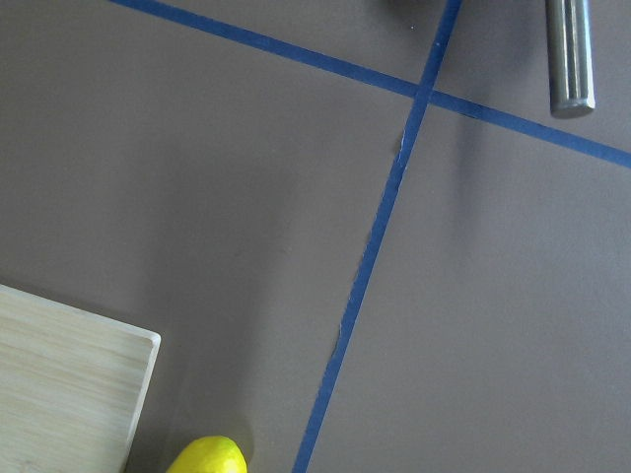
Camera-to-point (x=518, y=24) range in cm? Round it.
32 cm.
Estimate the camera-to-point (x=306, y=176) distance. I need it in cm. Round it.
33 cm.
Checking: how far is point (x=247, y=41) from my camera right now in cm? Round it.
33 cm.
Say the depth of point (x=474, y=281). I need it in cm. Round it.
34 cm.
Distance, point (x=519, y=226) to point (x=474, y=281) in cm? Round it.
5 cm.
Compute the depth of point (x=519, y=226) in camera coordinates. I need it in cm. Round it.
33 cm.
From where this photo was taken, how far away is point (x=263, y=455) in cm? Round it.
34 cm.
